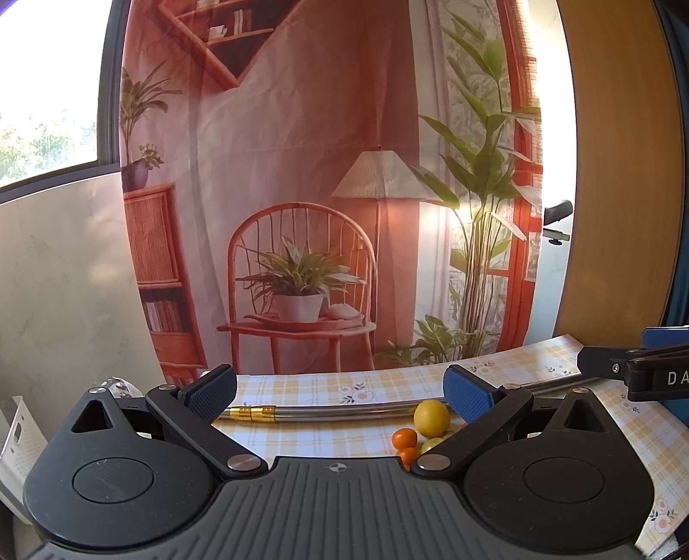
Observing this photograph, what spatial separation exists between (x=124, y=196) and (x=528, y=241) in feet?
3.937

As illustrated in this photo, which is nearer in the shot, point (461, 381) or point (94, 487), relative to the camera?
point (94, 487)

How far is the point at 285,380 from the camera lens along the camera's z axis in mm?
631

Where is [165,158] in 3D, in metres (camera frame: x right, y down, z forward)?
(-0.481, -0.367, 0.749)

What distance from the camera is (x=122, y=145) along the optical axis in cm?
73.0

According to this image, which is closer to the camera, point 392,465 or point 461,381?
point 392,465

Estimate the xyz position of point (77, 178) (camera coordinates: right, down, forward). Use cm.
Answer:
(-95.0, -41.2, 83.4)

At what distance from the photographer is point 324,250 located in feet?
2.773

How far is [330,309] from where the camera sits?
2.975 feet

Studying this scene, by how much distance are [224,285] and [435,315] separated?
0.613 metres

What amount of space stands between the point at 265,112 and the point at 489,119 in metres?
0.587

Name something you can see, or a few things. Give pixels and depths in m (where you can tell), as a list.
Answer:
- printed fabric backdrop (301, 171): 0.769 m
- wooden panel (620, 171)
- lemon (430, 418): 0.446 m

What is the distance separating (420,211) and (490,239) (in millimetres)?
216

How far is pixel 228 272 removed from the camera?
2.851 ft

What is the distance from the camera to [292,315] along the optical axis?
35.99 inches

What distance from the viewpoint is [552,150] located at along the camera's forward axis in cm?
72.9

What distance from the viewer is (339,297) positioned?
894 mm

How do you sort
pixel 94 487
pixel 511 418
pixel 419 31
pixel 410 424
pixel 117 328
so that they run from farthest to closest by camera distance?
pixel 117 328 → pixel 419 31 → pixel 410 424 → pixel 511 418 → pixel 94 487
